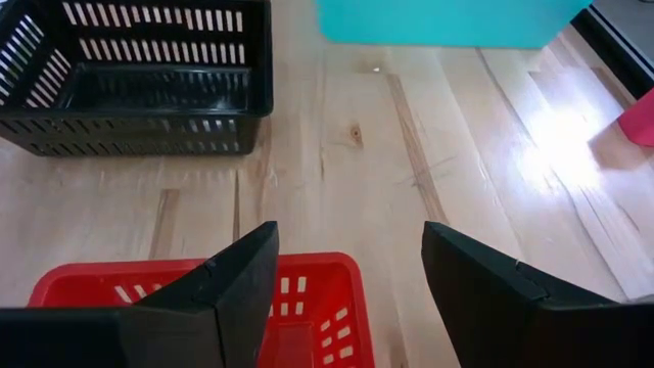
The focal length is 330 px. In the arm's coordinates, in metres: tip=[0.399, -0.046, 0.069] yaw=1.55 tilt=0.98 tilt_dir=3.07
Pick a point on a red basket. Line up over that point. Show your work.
Red basket: pixel (306, 296)
Going straight down, the gripper lands at: (346, 266)
Error right in the picture ~ -0.015 m
Error up in the picture ~ -0.004 m
Picture right, in the arm's axes = (cos(yaw), sin(yaw)) = (cos(1.55), sin(1.55)) = (0.021, 1.000)
Picture up, in the arm's axes = (-sin(yaw), cos(yaw)) = (-1.000, 0.021)
Move = error right * picture right + error up * picture up = -0.015 * (0.021, 1.000) + (-0.004) * (-1.000, 0.021) = (0.004, -0.015) m
New position = tip + move = (0.399, -0.046) + (0.004, -0.015) = (0.403, -0.061) m
Length of the move = sqrt(0.004**2 + (-0.015)**2) = 0.016 m
Lined up to begin with (within 0.02 m)? 0.016 < 0.02, so yes
